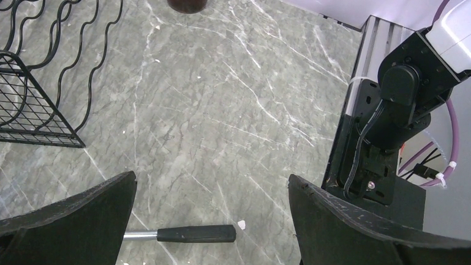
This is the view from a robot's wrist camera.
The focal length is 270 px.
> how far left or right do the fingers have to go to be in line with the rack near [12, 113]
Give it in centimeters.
left 25.3 centimeters
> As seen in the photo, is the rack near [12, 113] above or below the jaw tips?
above
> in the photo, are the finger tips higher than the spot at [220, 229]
yep
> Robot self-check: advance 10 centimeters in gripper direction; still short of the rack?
yep
